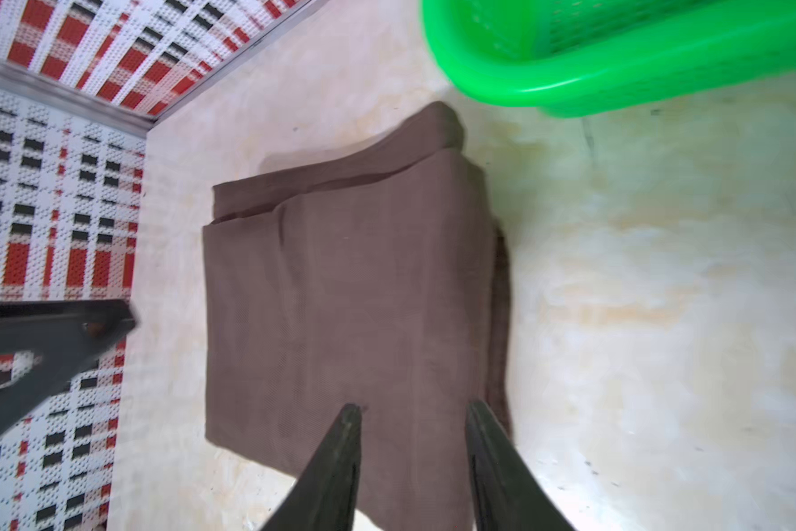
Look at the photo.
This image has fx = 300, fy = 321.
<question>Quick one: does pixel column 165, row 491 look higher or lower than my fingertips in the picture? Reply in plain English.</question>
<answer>Pixel column 165, row 491 is lower in the picture.</answer>
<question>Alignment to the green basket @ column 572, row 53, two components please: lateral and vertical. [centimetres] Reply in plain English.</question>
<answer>Move 6.1 cm to the right and 10.2 cm up.</answer>
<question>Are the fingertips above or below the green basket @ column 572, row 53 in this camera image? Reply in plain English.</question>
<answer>In the camera image, the fingertips are below the green basket @ column 572, row 53.</answer>
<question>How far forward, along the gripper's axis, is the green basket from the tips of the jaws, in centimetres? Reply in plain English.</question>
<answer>Close to 7.2 cm.</answer>
